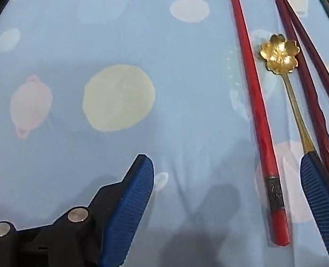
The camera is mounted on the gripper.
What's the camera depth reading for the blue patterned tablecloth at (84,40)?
19.6cm
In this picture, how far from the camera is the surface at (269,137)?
15.8cm
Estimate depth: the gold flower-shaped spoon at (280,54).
17.1cm
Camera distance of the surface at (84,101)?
17.7cm
